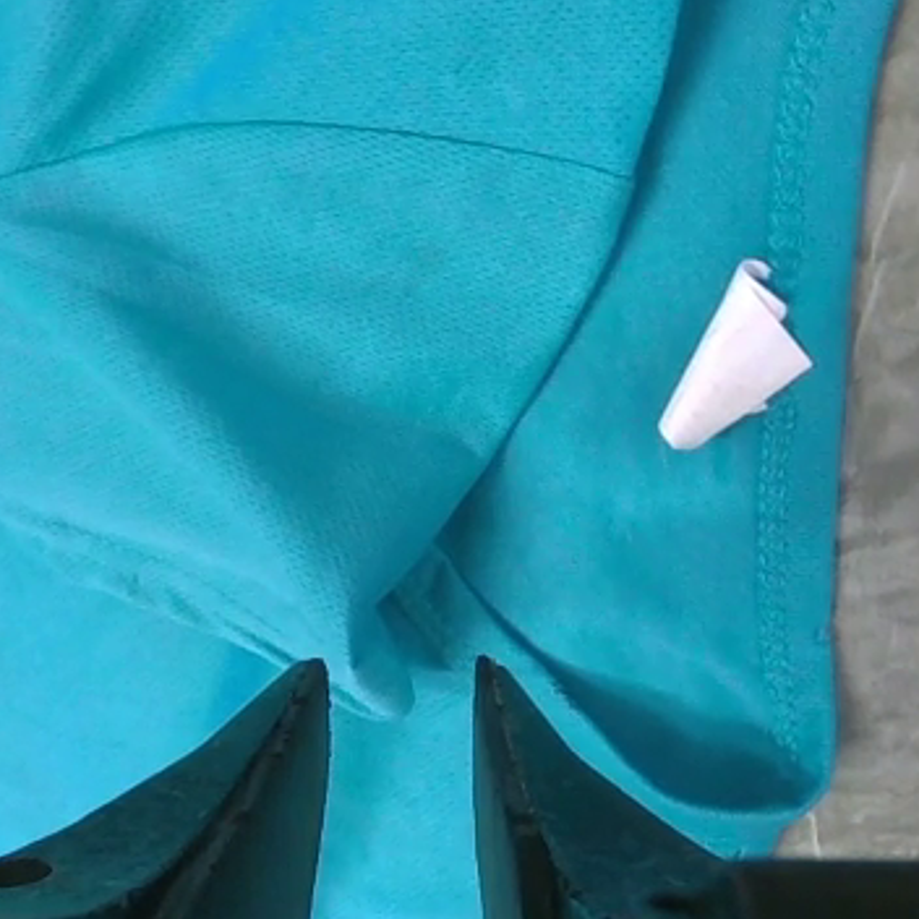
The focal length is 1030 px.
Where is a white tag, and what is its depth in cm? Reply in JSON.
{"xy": [732, 356], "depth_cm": 17.1}
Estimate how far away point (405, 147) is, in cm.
17.5
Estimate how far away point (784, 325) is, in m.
0.167
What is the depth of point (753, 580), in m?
0.188
